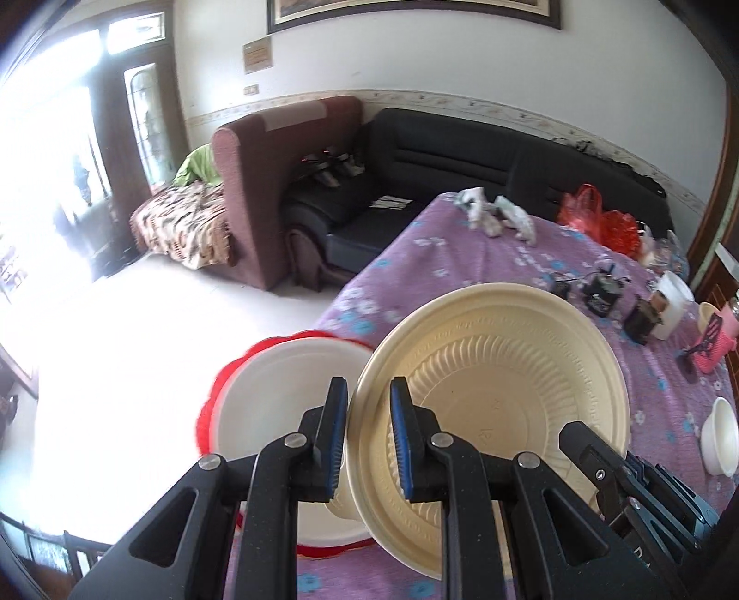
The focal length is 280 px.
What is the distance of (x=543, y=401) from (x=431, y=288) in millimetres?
275

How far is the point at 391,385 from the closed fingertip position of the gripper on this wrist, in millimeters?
19

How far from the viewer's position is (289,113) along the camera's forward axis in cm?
103.1

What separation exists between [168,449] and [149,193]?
8.120 ft

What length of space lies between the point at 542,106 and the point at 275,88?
73.11 inches

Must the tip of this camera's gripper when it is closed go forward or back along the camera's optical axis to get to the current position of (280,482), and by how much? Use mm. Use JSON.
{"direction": "back", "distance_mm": 71}

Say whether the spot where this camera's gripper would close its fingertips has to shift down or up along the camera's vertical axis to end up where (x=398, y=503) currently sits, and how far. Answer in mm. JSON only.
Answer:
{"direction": "down", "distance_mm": 54}

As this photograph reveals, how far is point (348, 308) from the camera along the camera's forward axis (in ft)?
1.203

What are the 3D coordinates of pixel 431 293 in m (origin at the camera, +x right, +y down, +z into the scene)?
(0.088, -0.024, 0.394)

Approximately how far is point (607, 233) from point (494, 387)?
1255 mm

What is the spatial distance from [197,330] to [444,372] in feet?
5.044

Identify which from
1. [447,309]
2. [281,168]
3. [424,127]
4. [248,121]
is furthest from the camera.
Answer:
[424,127]

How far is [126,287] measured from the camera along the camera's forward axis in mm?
1597

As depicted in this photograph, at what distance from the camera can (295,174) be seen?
1.208 m

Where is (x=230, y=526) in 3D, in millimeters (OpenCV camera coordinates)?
(-37, 58, 53)

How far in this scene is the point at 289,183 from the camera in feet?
3.975

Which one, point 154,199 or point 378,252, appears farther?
point 154,199

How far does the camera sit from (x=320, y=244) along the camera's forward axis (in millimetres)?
1295

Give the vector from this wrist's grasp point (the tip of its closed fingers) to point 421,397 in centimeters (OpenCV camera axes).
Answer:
(2.8, 1.0, 1.1)

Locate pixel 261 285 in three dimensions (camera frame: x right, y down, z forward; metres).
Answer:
(-0.591, -0.138, 1.478)

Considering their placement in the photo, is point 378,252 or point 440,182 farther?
point 440,182

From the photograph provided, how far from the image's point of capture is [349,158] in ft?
4.362

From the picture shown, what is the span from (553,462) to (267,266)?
4.792 ft

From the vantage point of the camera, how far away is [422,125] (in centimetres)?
125.9

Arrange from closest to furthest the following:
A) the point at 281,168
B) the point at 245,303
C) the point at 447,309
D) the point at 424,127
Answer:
1. the point at 447,309
2. the point at 281,168
3. the point at 424,127
4. the point at 245,303

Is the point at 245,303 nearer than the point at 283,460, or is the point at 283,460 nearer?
the point at 283,460

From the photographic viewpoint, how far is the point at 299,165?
46.59 inches
